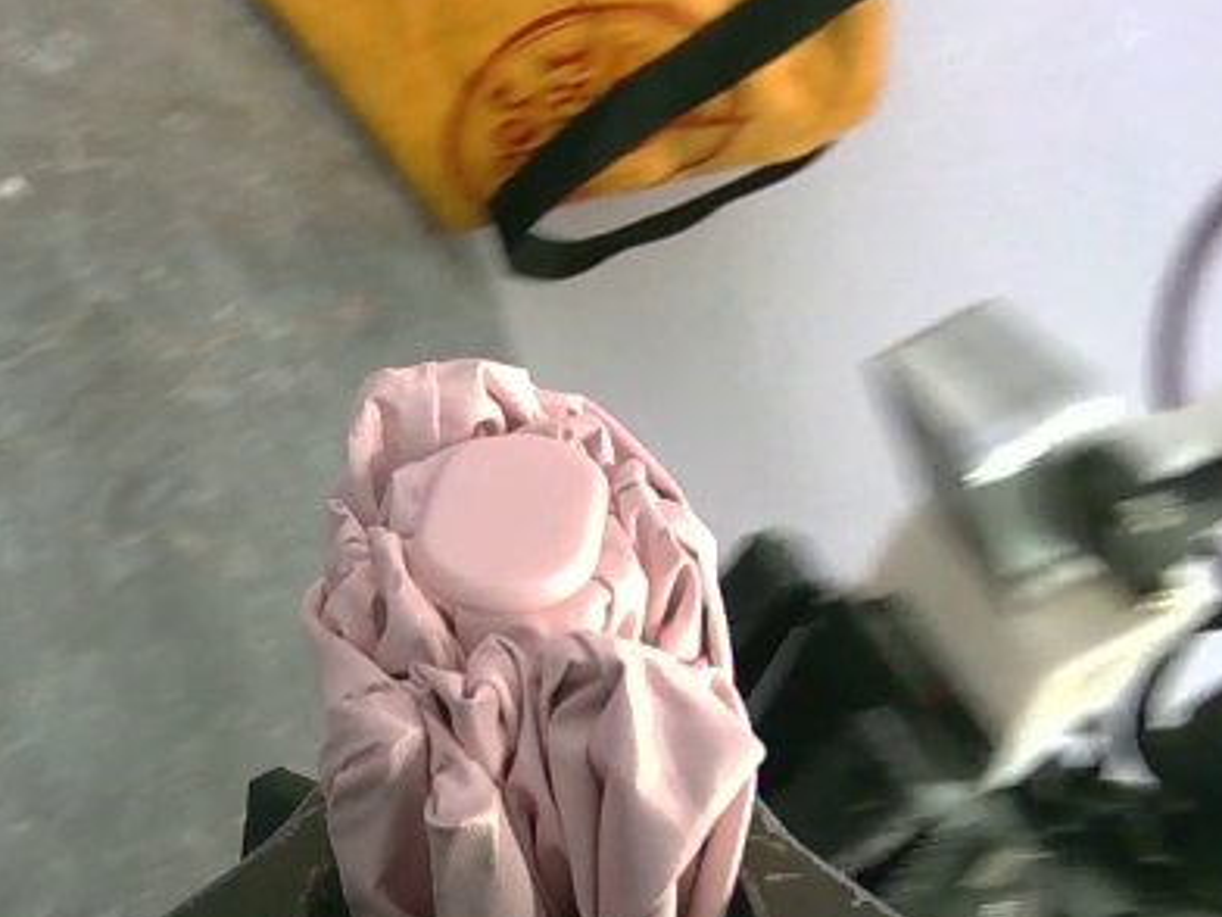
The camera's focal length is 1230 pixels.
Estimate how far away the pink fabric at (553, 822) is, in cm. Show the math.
Actual size: about 3.2 cm
Edges: (334, 844), (749, 804)
Apparent size = sqrt((749 - 334)^2 + (844 - 804)^2) = 417 px
Depth = focal length * actual size / apparent size = 1230 * 3.2 / 417 = 9.4 cm
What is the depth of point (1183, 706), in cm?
25.0
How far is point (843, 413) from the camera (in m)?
0.801
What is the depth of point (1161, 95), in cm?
75.0
